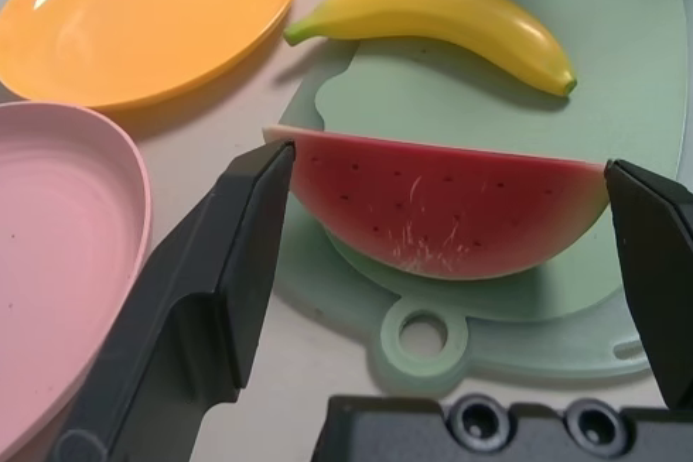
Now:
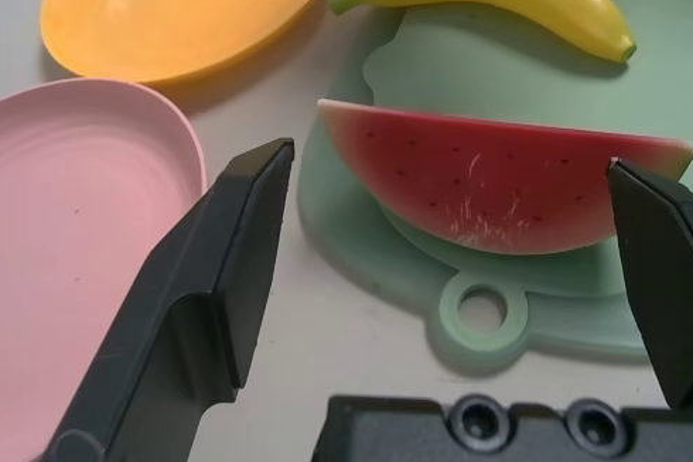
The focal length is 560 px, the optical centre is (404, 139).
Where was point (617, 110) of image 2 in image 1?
[558, 142]
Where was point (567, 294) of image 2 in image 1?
[507, 319]
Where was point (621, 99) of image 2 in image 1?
[563, 132]
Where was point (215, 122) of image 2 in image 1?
[163, 148]
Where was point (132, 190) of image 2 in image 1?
[74, 215]
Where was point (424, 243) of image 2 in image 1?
[368, 269]
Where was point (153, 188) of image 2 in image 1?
[96, 213]
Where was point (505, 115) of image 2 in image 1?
[452, 145]
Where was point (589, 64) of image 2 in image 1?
[533, 98]
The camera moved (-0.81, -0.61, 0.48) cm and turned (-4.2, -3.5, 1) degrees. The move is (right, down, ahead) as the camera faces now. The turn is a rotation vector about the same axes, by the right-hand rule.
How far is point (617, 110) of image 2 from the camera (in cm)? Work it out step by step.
Match in image 1: (558, 142)
Lens distortion: small
With the camera's turn undone = (558, 142) rotated by (4.2, 3.5, -1) degrees = (596, 97)
Parallax in x = 596 - 617 = -21 px
Pixels from centre = 596 - 404 = 192 px
Depth = (focal length · move right - pixels from centre · move ahead) / parallax = (560 · (-0.81) - 192 · 0.48) / (-21) = (-453.6 - 92.16) / (-21) = -545.76 / (-21) = 26.0 cm
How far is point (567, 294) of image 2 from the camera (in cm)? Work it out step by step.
Match in image 1: (507, 319)
Lens distortion: small
With the camera's turn undone = (507, 319) rotated by (4.2, 3.5, -1) degrees = (543, 275)
Parallax in x = 543 - 567 = -24 px
Pixels from centre = 543 - 404 = 139 px
Depth = (focal length · move right - pixels from centre · move ahead) / parallax = (560 · (-0.81) - 139 · 0.48) / (-24) = (-453.6 - 66.72) / (-24) = -520.32 / (-24) = 21.7 cm
